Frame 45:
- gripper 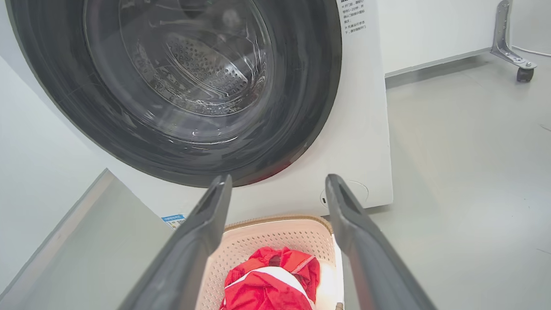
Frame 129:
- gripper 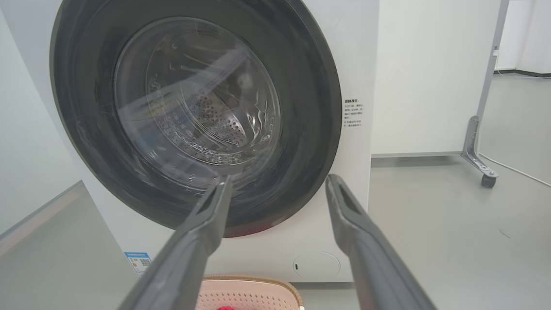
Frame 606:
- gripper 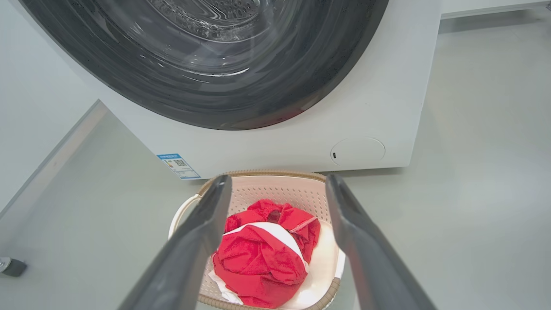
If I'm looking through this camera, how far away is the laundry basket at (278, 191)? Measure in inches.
19.3
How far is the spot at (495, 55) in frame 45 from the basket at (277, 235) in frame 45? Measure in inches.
41.7
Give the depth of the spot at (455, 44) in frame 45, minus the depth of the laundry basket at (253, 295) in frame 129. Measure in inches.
15.9
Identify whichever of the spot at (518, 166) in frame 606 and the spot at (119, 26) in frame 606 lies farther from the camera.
spot at (518, 166) in frame 606
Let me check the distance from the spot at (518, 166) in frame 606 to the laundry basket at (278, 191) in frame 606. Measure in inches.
20.3
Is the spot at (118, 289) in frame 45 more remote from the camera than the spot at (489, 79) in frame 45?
Nope.
